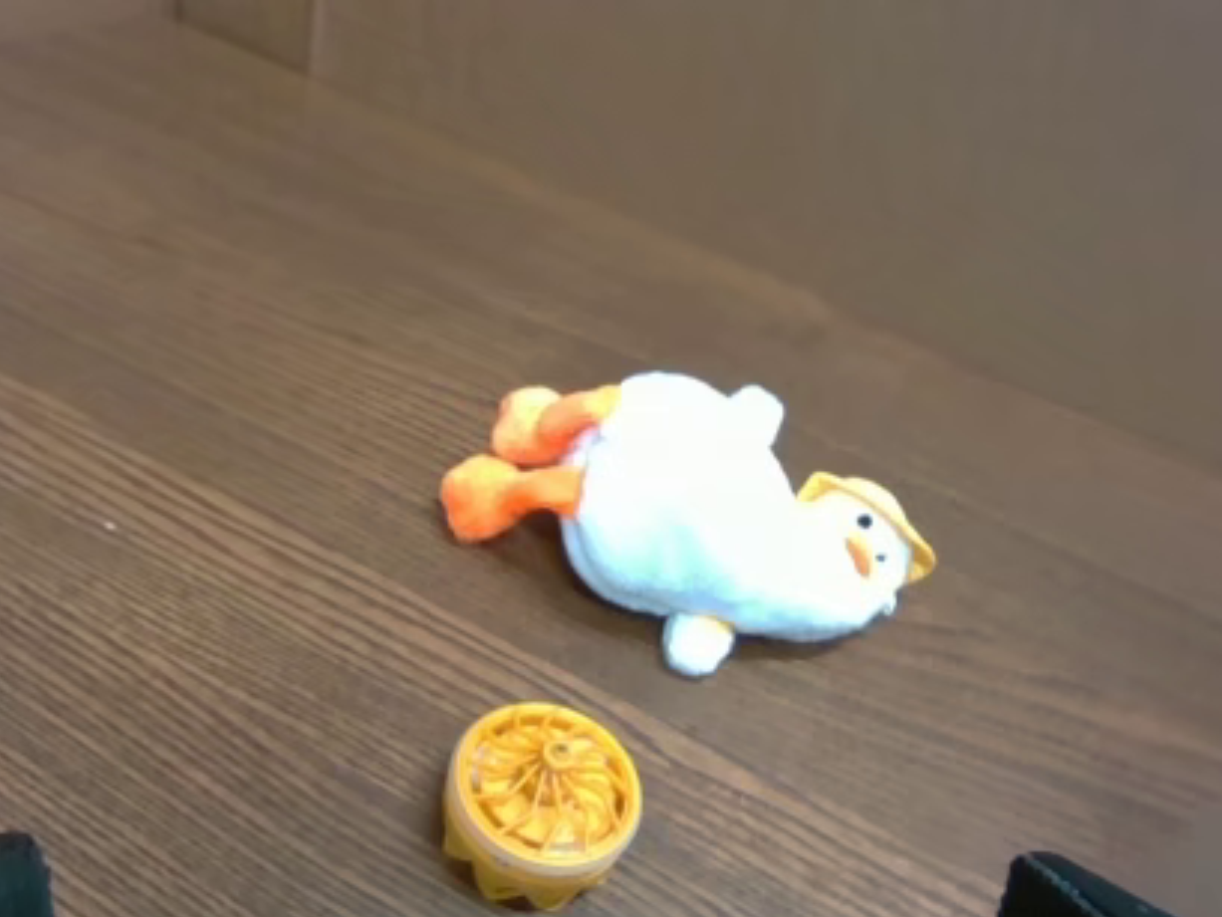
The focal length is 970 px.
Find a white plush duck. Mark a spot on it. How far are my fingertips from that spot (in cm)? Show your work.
Where the fingertips would meet: at (519, 884), depth ~ 9.5 cm
White plush duck: at (727, 554), depth ~ 31.0 cm
Forward = object depth - fingertip depth = 31.0 - 9.5 = 21.5 cm
Right of the fingertips ~ 6.4 cm
Down from the fingertips ~ -3.0 cm
Total distance = sqrt(forward**2 + right**2 + down**2) = sqrt(21.5**2 + 6.4**2 + (-3.0)**2) = 22.6 cm
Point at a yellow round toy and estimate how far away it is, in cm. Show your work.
Pixel: (542, 778)
Opposite edges: (445, 788), (639, 824)
Size in pixels = sqrt((639 - 445)**2 + (824 - 788)**2) = 197 px
Physical size ~ 5.1 cm
Depth = focal length * physical size / size in pixels = 970 * 5.1 / 197 = 25.1 cm
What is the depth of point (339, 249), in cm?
48.6
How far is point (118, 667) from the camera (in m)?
0.275
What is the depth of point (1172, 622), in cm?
42.7
